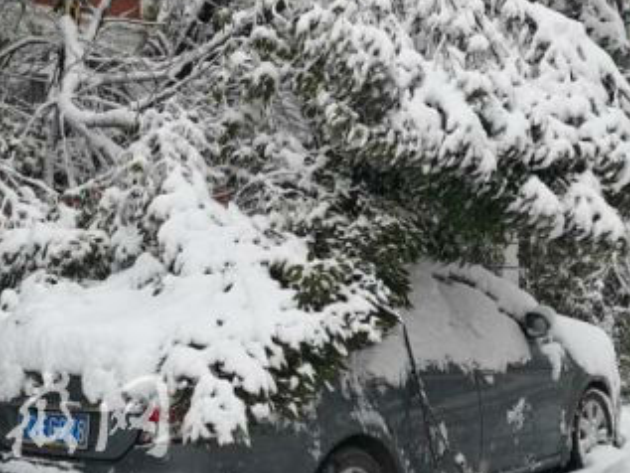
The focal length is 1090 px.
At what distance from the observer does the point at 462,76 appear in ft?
19.2

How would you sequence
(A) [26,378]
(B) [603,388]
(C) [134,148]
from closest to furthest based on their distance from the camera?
(A) [26,378], (C) [134,148], (B) [603,388]

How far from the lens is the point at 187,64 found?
8.03m

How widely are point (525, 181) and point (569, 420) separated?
7.20 feet

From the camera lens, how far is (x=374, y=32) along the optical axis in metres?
5.74

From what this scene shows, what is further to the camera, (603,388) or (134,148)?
(603,388)

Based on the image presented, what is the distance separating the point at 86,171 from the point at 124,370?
11.9 ft

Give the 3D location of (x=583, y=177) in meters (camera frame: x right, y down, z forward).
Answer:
(1.44, -0.32, 5.95)

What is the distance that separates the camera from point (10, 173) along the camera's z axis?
24.1 ft

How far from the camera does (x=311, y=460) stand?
5107 mm

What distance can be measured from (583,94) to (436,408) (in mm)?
1912

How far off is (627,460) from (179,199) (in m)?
3.96

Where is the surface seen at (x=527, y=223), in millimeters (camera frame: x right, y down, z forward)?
(1118, -73, 5835)

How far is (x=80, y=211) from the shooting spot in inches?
273

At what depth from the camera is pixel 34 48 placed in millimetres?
9781

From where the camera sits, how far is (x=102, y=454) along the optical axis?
477 centimetres

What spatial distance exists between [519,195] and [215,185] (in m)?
1.99

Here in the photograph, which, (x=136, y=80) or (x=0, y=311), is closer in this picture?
(x=0, y=311)

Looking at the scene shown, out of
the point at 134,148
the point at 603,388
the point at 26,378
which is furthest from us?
the point at 603,388

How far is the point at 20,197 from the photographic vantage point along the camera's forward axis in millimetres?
7138

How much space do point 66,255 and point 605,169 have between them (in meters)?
3.11

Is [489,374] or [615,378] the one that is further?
[615,378]

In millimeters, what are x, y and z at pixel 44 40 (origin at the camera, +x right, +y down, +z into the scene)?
(-2374, -1716, 9413)
